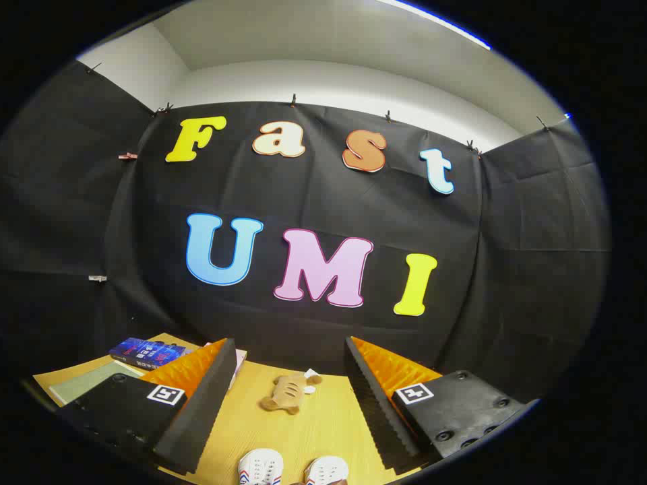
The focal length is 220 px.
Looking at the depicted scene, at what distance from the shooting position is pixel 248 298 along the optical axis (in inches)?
32.97

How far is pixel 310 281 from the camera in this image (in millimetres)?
855

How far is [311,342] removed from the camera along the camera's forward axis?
0.825 metres

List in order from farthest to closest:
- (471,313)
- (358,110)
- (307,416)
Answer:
(358,110)
(471,313)
(307,416)

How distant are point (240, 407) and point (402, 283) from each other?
798mm

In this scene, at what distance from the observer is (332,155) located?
944 millimetres

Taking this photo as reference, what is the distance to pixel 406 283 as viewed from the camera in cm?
88.7

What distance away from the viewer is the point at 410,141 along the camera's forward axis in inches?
38.76

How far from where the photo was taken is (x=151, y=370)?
418 millimetres

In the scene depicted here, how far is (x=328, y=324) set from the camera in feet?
2.754

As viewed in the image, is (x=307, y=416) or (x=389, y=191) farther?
(x=389, y=191)

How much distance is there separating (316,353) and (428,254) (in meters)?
0.686

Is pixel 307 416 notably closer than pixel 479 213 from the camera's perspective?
Yes

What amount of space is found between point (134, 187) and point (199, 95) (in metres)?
0.888

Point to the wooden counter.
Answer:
[322,421]

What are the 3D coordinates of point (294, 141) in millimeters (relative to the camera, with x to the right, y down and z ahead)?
(-121, -558, 951)

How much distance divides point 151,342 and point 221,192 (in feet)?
2.613

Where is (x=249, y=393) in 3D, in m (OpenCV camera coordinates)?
(-0.218, 0.555, 0.516)
